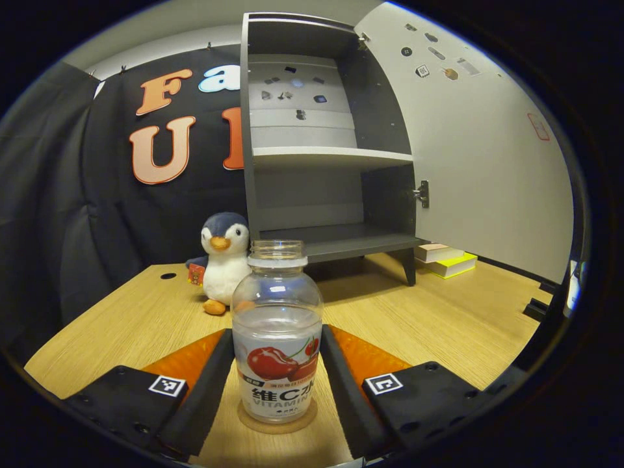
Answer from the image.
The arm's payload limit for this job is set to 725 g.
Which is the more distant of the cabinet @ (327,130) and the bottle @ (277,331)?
cabinet
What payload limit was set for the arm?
725 g
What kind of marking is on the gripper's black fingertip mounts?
Each one has a small square black-and-white tag that looks like a printed code.
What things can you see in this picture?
A bottle, plush penguin, open cabinet, wooden table, dark curtain, colourful letters and gripper fingers.
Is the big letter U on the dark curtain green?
No, it's orange-red.
